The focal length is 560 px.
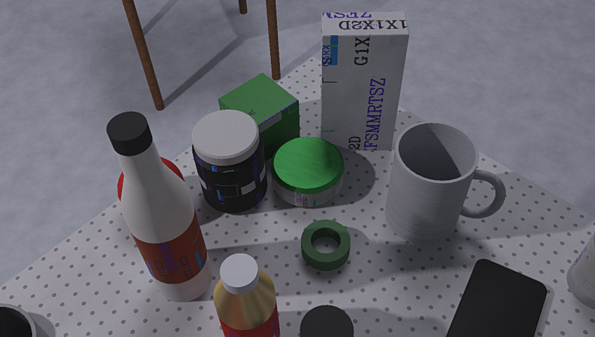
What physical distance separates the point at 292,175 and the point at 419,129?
0.15m

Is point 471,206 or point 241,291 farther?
point 471,206

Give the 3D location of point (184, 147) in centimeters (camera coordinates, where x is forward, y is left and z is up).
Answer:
(162.4, 33.0, 6.0)

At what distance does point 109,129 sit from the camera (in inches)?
16.15

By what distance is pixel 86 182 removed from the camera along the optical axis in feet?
5.09

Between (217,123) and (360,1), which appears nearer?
(217,123)

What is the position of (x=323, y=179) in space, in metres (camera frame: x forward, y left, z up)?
(0.624, -0.029, -0.012)

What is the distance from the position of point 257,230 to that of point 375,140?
0.18 meters

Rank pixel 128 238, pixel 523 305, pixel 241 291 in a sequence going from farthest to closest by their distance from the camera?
1. pixel 128 238
2. pixel 523 305
3. pixel 241 291

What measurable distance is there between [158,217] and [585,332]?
0.42 meters

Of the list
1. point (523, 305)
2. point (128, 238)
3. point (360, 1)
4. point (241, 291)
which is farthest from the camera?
point (360, 1)

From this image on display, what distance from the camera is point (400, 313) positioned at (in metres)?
0.56

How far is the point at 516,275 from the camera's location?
57.2 centimetres

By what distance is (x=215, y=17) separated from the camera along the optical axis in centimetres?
201.6

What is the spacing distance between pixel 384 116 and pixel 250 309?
0.30 meters

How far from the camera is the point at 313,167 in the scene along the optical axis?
0.64 m

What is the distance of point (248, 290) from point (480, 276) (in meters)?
0.26

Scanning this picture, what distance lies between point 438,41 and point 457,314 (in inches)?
59.22

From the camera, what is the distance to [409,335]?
1.785 feet

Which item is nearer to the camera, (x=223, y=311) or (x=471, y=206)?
(x=223, y=311)

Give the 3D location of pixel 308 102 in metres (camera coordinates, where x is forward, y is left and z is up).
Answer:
(0.751, -0.015, 0.088)

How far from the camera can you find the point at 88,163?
1.60m

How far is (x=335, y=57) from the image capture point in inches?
22.88
